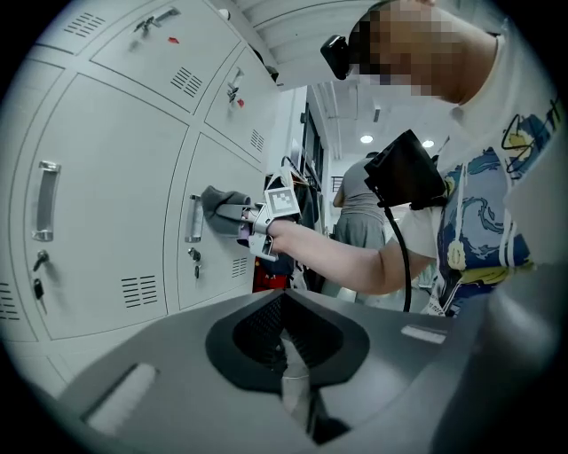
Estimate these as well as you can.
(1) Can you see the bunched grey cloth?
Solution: Yes
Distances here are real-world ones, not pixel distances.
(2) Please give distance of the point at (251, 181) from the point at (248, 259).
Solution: Roughly 27.7 cm
